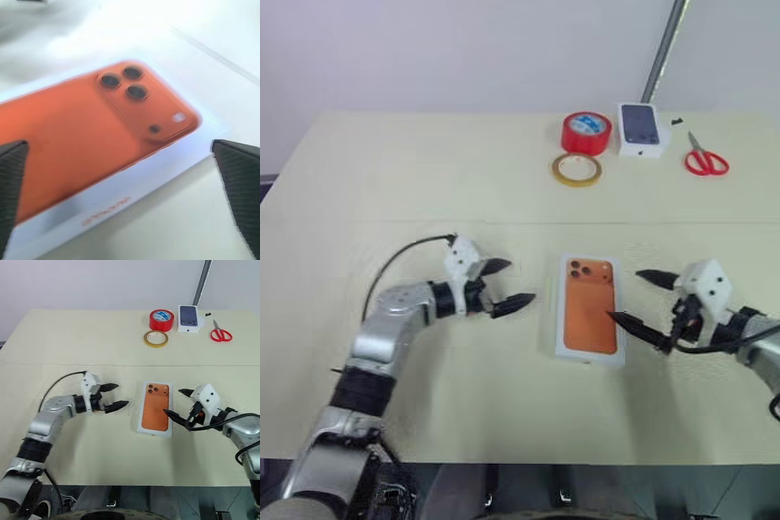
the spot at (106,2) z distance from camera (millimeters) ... 315
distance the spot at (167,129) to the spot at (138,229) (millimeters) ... 68
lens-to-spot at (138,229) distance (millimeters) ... 140
